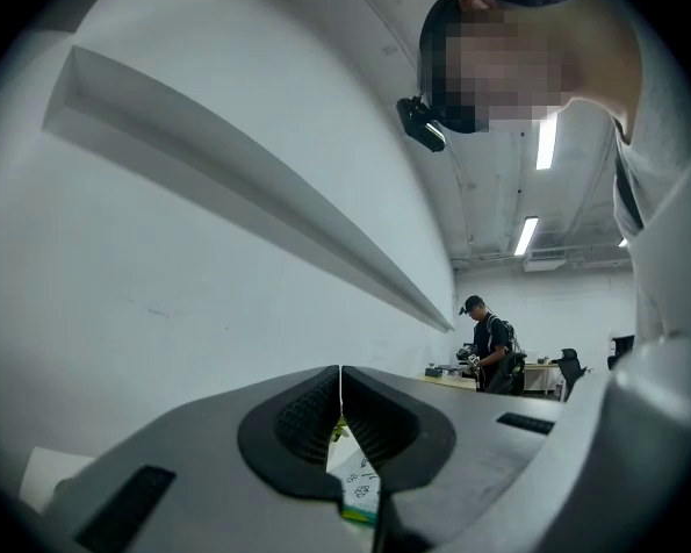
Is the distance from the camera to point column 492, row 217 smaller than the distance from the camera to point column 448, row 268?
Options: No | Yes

Yes

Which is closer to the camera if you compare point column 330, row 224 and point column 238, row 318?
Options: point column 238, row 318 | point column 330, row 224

point column 238, row 318

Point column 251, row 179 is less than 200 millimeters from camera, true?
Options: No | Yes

No

